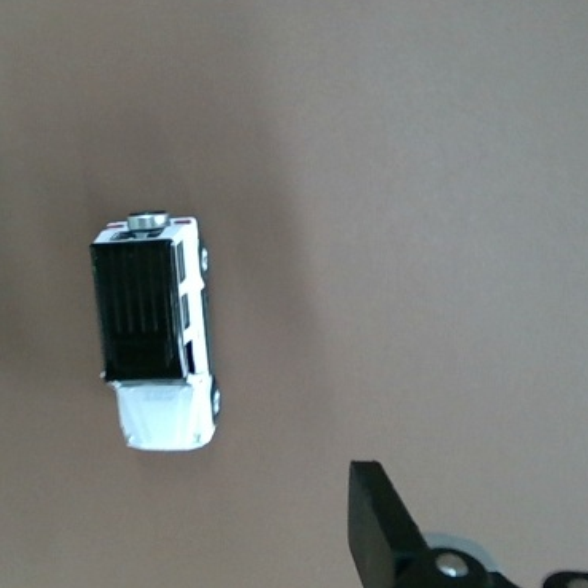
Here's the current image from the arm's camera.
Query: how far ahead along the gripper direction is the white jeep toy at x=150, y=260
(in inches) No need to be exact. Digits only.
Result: 5
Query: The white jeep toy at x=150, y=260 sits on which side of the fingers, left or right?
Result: left
